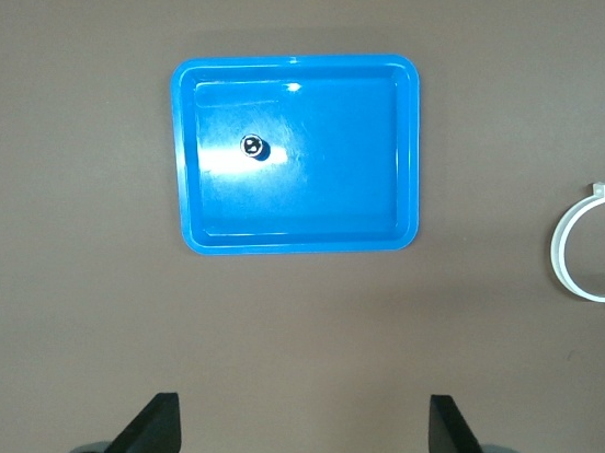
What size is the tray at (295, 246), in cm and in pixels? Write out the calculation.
Actual size ≈ 33.6 cm
Edge pixels: (175, 157), (419, 152)
Apparent size = √((419 - 175)² + (157 - 152)²) = 244 px
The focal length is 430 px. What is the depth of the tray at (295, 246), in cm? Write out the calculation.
Distance from the camera = focal length · actual size / apparent size = 430 · 33.6 / 244 = 59.2 cm
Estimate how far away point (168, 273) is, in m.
0.631
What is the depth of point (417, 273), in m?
0.641
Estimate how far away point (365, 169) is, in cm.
61.5
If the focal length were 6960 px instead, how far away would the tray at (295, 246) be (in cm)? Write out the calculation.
Distance from the camera = focal length · actual size / apparent size = 6960 · 33.6 / 244 = 958.4 cm
